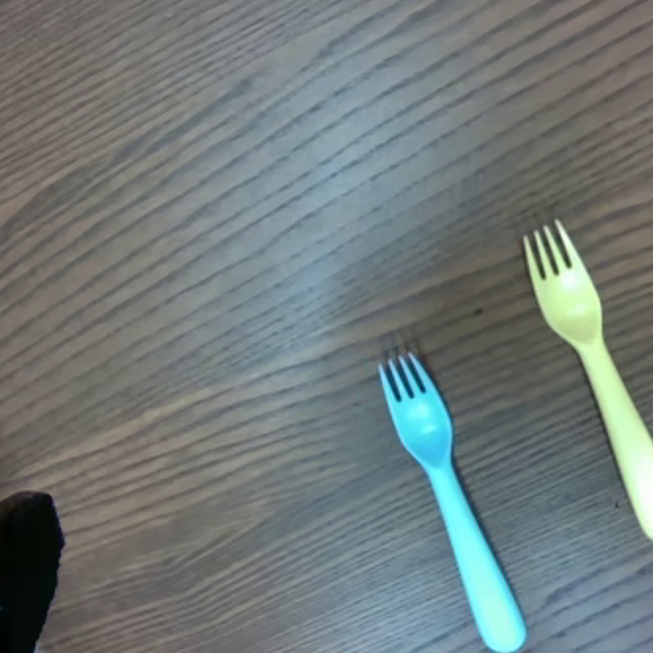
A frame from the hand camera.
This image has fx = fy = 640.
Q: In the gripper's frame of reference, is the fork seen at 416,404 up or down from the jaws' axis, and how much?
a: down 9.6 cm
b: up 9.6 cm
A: a: down 9.6 cm
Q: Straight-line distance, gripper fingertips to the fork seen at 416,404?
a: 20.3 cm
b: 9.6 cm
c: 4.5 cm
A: a: 20.3 cm
